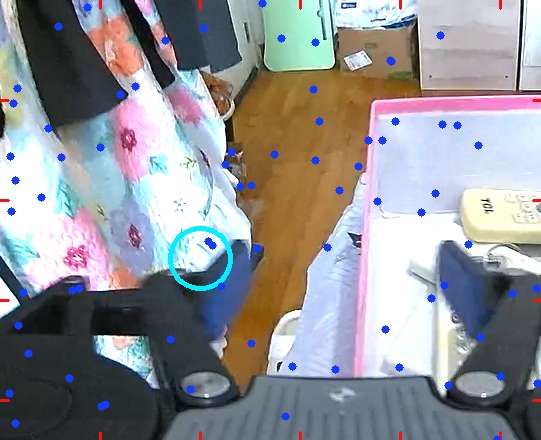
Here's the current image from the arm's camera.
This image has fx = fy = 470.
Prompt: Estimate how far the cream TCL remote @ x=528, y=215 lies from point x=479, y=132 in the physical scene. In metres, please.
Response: around 0.073 metres

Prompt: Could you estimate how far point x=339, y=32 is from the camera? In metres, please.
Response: around 2.033 metres

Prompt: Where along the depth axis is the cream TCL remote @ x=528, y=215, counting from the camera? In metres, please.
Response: around 0.308 metres

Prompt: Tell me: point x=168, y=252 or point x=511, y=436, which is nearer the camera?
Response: point x=511, y=436

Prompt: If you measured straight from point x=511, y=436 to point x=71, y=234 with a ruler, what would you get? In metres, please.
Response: around 0.722 metres

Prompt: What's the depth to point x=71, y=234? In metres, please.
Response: around 0.686 metres

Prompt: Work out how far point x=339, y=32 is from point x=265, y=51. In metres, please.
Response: around 0.473 metres

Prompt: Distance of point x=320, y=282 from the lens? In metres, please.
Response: around 0.355 metres

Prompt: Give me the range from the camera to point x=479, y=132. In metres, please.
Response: around 0.311 metres

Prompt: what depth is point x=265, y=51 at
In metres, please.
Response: around 2.351 metres

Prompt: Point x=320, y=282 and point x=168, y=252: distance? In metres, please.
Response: around 0.737 metres

